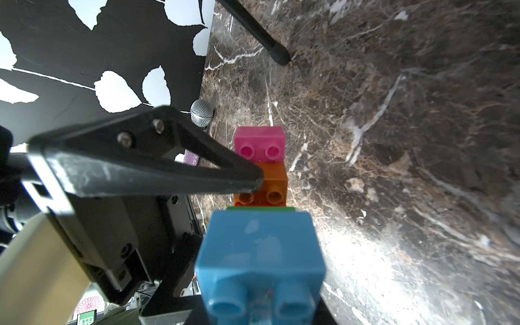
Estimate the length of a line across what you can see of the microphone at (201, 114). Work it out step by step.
Actual size ≈ 4.9 cm
Edge pixels: (191, 107), (210, 120)
Size in the image = sqrt((210 - 191)^2 + (120 - 107)^2) = 23 px
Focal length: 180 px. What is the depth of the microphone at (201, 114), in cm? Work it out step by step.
Depth = focal length * actual size / size in the image = 180 * 4.9 / 23 = 38.3 cm
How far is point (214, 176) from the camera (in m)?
0.082
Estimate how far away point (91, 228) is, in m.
0.089
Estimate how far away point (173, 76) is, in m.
0.519
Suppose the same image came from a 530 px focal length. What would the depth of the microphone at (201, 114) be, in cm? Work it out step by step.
Depth = focal length * actual size / size in the image = 530 * 4.9 / 23 = 112.9 cm
